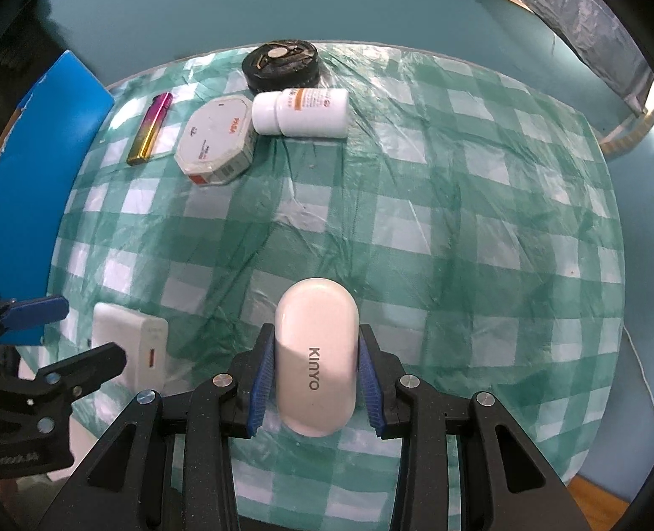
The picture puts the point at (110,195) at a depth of 6 inches.
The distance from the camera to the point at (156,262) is 6 inches.
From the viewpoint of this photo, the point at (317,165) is 6 inches away.
